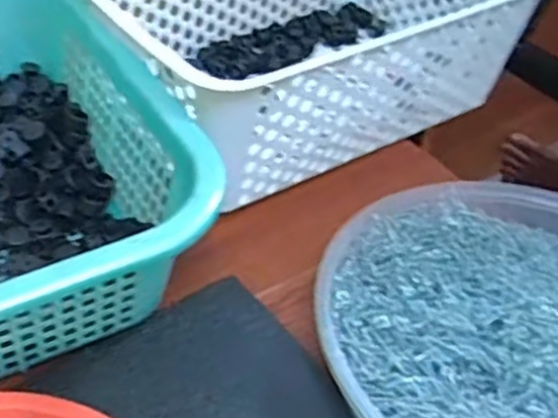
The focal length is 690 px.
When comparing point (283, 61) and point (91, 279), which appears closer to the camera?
point (91, 279)

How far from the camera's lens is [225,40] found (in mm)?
603

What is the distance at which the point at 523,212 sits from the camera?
464mm

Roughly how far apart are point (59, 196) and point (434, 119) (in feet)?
0.951

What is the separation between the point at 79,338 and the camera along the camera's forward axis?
362 millimetres

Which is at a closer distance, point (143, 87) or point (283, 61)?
point (143, 87)

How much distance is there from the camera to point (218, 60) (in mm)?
583

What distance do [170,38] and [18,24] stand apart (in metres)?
0.128

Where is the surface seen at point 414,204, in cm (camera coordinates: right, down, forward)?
(8.2, -0.2, 44.7)

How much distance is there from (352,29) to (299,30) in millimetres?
49

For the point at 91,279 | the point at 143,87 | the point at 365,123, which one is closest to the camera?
the point at 91,279

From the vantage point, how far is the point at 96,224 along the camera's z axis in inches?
16.84

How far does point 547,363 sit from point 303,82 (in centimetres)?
20.7

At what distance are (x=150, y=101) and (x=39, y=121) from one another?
0.112 meters

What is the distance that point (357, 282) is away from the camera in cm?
39.8

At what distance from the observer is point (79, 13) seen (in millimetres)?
447

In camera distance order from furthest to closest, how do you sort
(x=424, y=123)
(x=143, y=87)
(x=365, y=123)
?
(x=424, y=123) → (x=365, y=123) → (x=143, y=87)

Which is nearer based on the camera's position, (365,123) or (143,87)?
(143,87)

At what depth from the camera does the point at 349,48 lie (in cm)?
64.0

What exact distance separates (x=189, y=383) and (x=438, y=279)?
0.518ft

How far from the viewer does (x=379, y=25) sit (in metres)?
0.652

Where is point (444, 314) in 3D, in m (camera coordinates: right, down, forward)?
(0.089, 0.059, 0.392)

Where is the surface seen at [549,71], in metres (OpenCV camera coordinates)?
(0.250, -0.128, 0.695)
